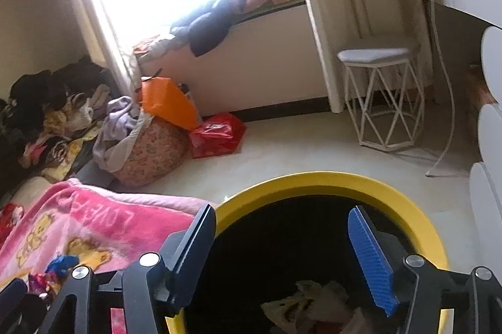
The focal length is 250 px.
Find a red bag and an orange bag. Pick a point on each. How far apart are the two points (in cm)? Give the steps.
Red bag: pixel (221, 134), depth ≈ 146.6 cm
Orange bag: pixel (163, 100), depth ≈ 139.0 cm
Offset across the image ≈ 40.8 cm
Depth offset = 146.6 − 139.0 = 7.6 cm
Total distance = √(offset across the image² + depth offset²) = √(40.8² + 7.6²) = 41.5 cm
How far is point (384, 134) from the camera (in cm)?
110.5
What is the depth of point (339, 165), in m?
1.091
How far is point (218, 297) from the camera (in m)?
0.265
